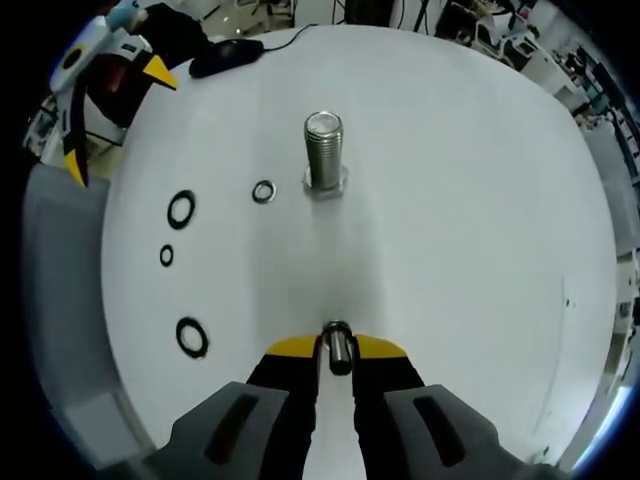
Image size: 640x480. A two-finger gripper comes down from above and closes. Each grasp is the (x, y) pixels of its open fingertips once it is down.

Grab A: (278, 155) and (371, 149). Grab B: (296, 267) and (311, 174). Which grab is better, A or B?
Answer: A

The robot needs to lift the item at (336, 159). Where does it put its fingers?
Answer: [[294, 157], [357, 160]]

